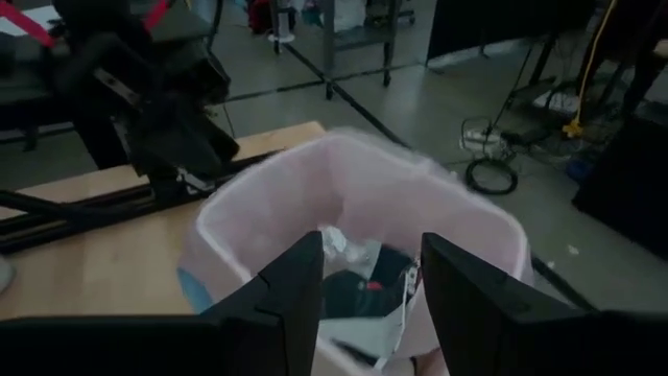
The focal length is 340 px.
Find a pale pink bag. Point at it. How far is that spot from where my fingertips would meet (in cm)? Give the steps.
Where the fingertips would meet: at (376, 246), depth ≈ 10.9 cm
Pale pink bag: at (418, 198), depth ≈ 29.5 cm
Forward = object depth - fingertip depth = 29.5 - 10.9 = 18.6 cm
Right of the fingertips ≈ 5.5 cm
Down from the fingertips ≈ -1.0 cm
Distance = sqrt(forward^2 + right^2 + down^2) = sqrt(18.6^2 + 5.5^2 + (-1.0)^2) = 19.4 cm
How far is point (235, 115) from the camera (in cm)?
261.6
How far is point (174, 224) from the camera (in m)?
0.638
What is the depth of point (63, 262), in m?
0.562
